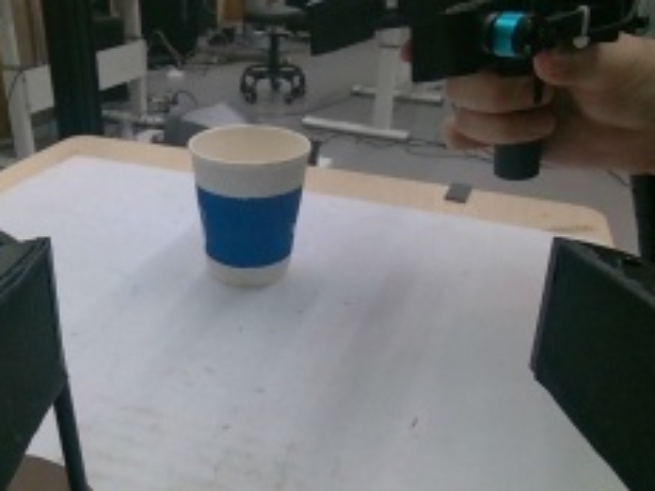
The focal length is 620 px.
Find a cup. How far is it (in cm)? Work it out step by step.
Pixel: (258, 249)
Edge pixels: (249, 125), (249, 286)
Apparent span = 286 − 125 = 161 px
Real span ≈ 10.9 cm
Depth = focal length × real span ÷ apparent span = 620 × 10.9 ÷ 161 = 42.0 cm
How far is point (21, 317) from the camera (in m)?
0.086
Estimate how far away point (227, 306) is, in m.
0.394
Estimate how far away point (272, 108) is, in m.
3.108
